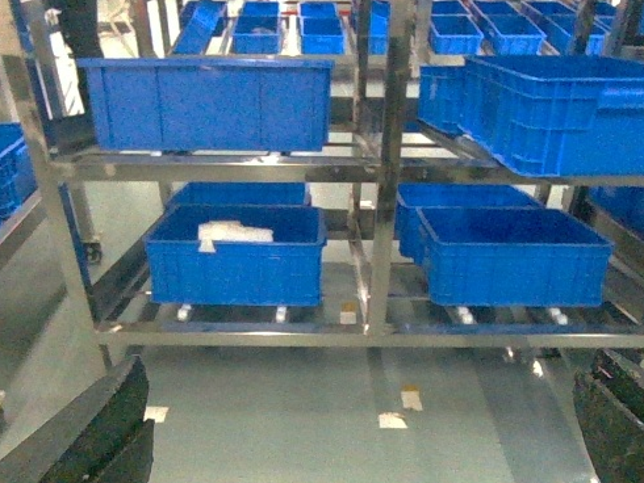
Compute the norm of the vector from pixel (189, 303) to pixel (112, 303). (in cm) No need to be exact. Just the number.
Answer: 20
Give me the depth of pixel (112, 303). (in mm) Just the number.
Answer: 1327
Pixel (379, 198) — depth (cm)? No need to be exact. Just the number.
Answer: 103
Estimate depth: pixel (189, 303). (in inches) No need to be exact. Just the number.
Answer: 51
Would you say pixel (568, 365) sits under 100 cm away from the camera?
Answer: No.
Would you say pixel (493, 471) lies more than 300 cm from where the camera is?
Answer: No.
